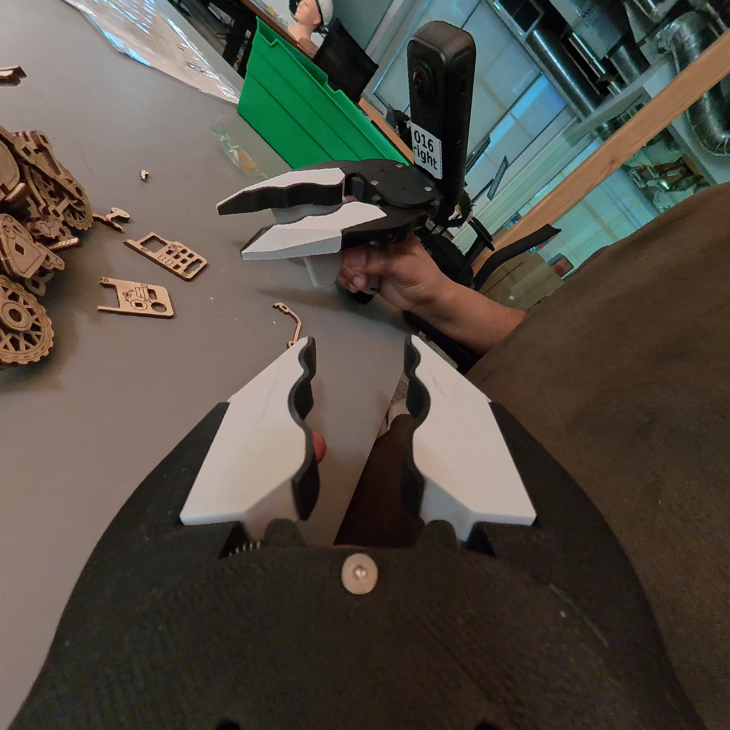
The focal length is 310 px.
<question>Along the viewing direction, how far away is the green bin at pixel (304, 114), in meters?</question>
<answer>Roughly 0.406 meters.</answer>
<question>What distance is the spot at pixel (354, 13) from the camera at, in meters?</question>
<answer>Roughly 4.393 meters.</answer>
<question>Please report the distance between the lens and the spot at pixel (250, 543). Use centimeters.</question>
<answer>Roughly 6.5 centimeters.</answer>
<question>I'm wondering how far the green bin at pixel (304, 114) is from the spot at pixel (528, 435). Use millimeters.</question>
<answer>Roughly 494 millimeters.</answer>
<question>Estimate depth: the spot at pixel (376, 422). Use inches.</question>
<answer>Roughly 9.2 inches.</answer>
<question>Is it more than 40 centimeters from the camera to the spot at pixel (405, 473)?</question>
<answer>No.</answer>
